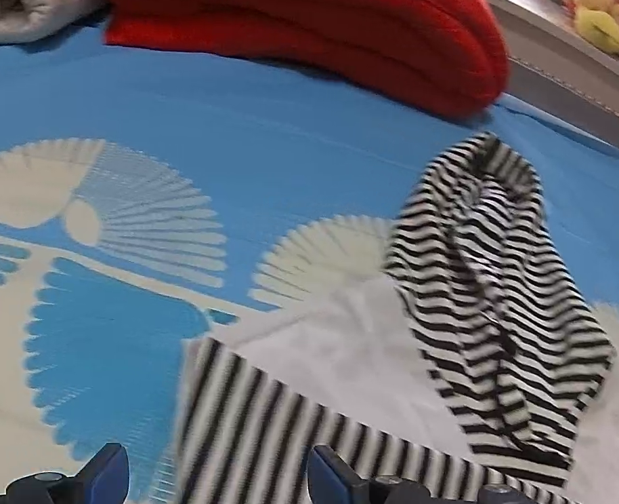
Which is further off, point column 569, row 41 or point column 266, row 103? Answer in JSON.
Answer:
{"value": "point column 569, row 41"}
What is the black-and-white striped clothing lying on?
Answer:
It is lying on a blue sheet with a pale fan pattern.
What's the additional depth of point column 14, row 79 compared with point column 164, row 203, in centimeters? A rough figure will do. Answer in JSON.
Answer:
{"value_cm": 9}
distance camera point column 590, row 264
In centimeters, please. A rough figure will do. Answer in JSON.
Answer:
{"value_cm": 57}
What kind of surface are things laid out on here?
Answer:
A patterned sheet, likely on a bed
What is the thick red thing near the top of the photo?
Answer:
A folded red cloth
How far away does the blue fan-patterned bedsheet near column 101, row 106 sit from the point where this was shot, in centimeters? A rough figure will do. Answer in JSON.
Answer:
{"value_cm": 52}
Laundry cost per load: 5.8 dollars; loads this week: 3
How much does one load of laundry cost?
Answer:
One load of laundry costs 5.8 dollars.
